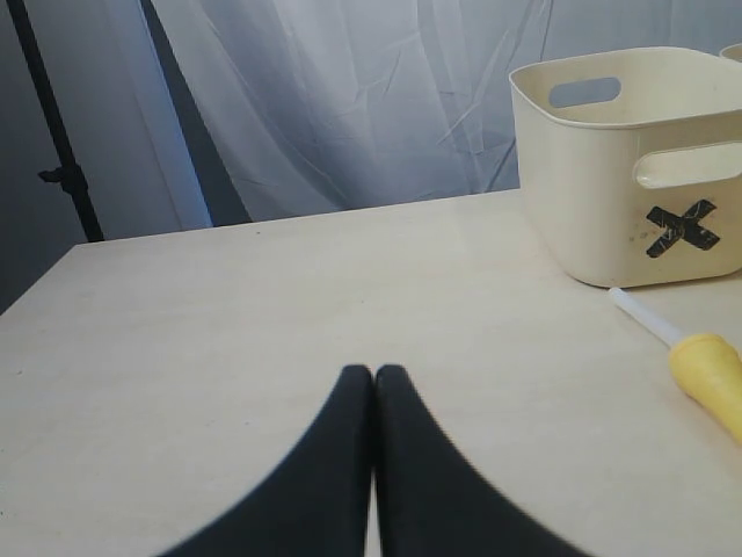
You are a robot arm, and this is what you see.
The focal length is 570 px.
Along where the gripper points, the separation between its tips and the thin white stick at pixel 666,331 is 26.8 cm.
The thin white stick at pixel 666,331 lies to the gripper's right.
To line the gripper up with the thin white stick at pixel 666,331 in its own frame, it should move 21.2 cm to the right and 12.7 cm down.
